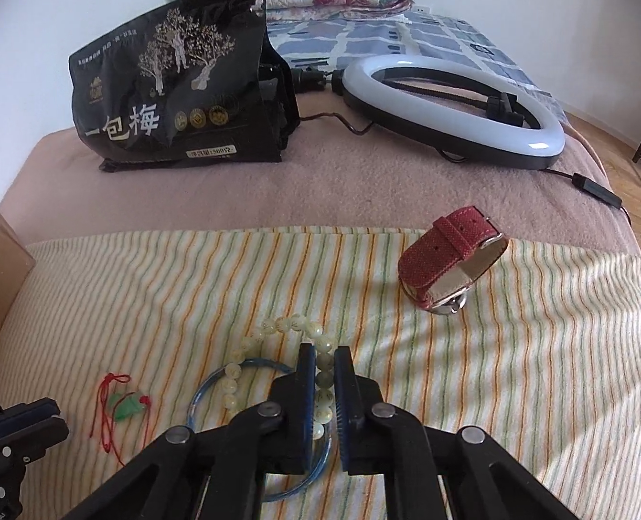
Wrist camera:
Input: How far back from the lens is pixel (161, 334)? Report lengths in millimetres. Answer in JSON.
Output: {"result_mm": 146}
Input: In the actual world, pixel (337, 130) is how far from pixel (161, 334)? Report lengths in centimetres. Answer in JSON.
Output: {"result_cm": 21.6}
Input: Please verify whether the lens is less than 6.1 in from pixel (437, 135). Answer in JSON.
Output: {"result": false}
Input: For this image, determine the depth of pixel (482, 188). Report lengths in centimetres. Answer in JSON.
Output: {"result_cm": 19.5}
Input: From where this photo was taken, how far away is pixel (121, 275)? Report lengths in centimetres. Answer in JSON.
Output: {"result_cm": 17.2}
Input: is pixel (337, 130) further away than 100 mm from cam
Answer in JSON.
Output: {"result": true}
